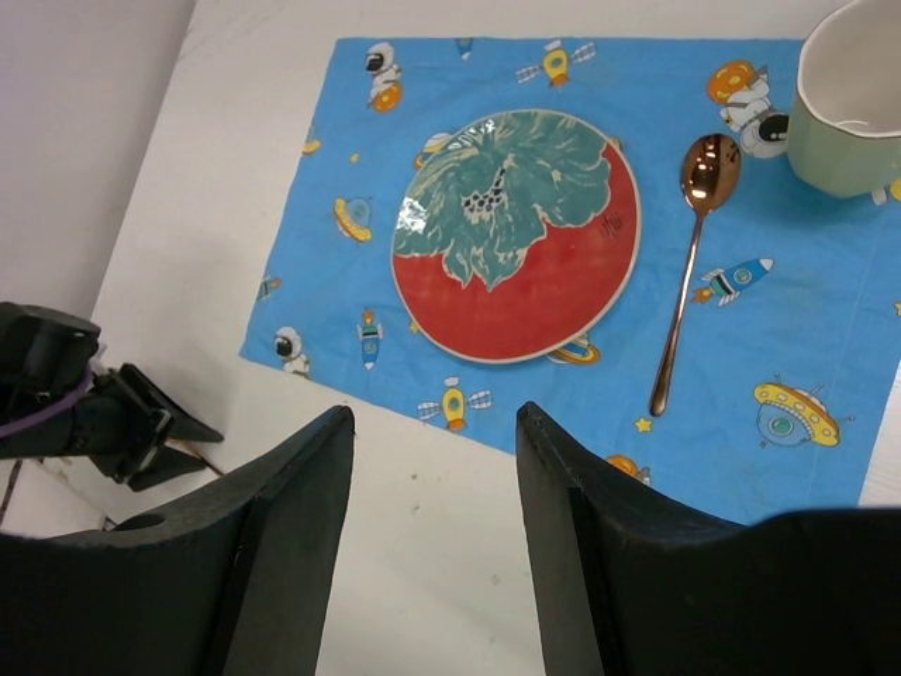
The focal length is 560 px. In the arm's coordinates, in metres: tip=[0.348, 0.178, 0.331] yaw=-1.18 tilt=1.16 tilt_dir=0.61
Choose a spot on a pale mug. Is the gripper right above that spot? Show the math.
Pale mug: at (853, 100)
Going straight down, the gripper lands at: (625, 450)
Offset right in the image: about 0.165 m
Offset up in the image: about 0.209 m
Image right, in the arm's axes = (cos(yaw), sin(yaw)) = (cos(-1.18), sin(-1.18)) = (0.381, -0.925)
Image up, in the arm's axes = (-sin(yaw), cos(yaw)) = (0.925, 0.381)
Move = offset right * image right + offset up * image up = 0.165 * (0.381, -0.925) + 0.209 * (0.925, 0.381) = (0.256, -0.073) m
New position = tip + move = (0.348, 0.178) + (0.256, -0.073) = (0.604, 0.105) m
Length of the move = sqrt(0.256^2 + (-0.073)^2) = 0.266 m
Lined up (within 0.02 m)? 0.266 >= 0.02, so no
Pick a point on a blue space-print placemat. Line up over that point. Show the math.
Blue space-print placemat: at (787, 338)
Going straight down, the gripper lands at: (625, 450)
Offset right in the image: about 0.115 m
Offset up in the image: about 0.072 m
Image right, in the arm's axes = (cos(yaw), sin(yaw)) = (cos(-1.18), sin(-1.18)) = (0.381, -0.925)
Image up, in the arm's axes = (-sin(yaw), cos(yaw)) = (0.925, 0.381)
Move = offset right * image right + offset up * image up = 0.115 * (0.381, -0.925) + 0.072 * (0.925, 0.381) = (0.110, -0.079) m
New position = tip + move = (0.348, 0.178) + (0.110, -0.079) = (0.458, 0.099) m
Length of the move = sqrt(0.110^2 + (-0.079)^2) = 0.135 m
Lined up to begin with (within 0.02 m)? 0.135 >= 0.02, so no
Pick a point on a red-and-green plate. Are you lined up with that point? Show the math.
Red-and-green plate: at (514, 233)
Going straight down, the gripper lands at: (625, 450)
Offset right in the image: about -0.073 m
Offset up in the image: about 0.182 m
Image right, in the arm's axes = (cos(yaw), sin(yaw)) = (cos(-1.18), sin(-1.18)) = (0.381, -0.925)
Image up, in the arm's axes = (-sin(yaw), cos(yaw)) = (0.925, 0.381)
Move = offset right * image right + offset up * image up = -0.073 * (0.381, -0.925) + 0.182 * (0.925, 0.381) = (0.141, 0.137) m
New position = tip + move = (0.348, 0.178) + (0.141, 0.137) = (0.489, 0.315) m
Length of the move = sqrt(0.141^2 + 0.137^2) = 0.197 m
Lined up (within 0.02 m)? 0.197 >= 0.02, so no
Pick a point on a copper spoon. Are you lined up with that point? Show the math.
Copper spoon: at (693, 238)
Going straight down, the gripper lands at: (625, 450)
Offset right in the image: about 0.063 m
Offset up in the image: about 0.153 m
Image right, in the arm's axes = (cos(yaw), sin(yaw)) = (cos(-1.18), sin(-1.18)) = (0.381, -0.925)
Image up, in the arm's axes = (-sin(yaw), cos(yaw)) = (0.925, 0.381)
Move = offset right * image right + offset up * image up = 0.063 * (0.381, -0.925) + 0.153 * (0.925, 0.381) = (0.166, 0.000) m
New position = tip + move = (0.348, 0.178) + (0.166, 0.000) = (0.514, 0.178) m
Length of the move = sqrt(0.166^2 + 0.000^2) = 0.166 m
Lined up (within 0.02 m)? 0.166 >= 0.02, so no
